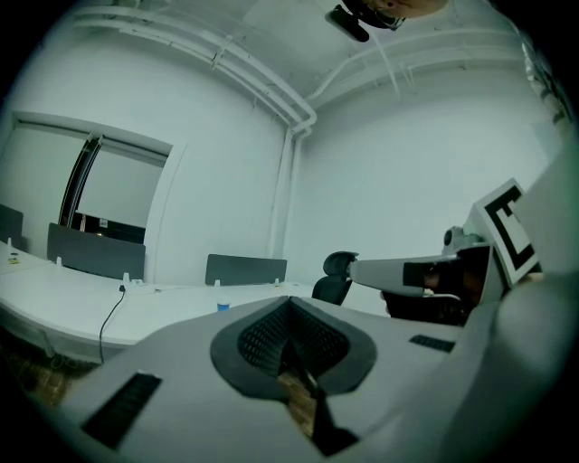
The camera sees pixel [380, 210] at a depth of 111.6 cm.
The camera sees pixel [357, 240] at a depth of 122.0 cm.
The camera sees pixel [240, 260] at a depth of 108.4 cm.
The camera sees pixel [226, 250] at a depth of 111.9 cm.
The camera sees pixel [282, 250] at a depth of 153.3 cm.
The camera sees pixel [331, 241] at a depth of 139.1 cm.
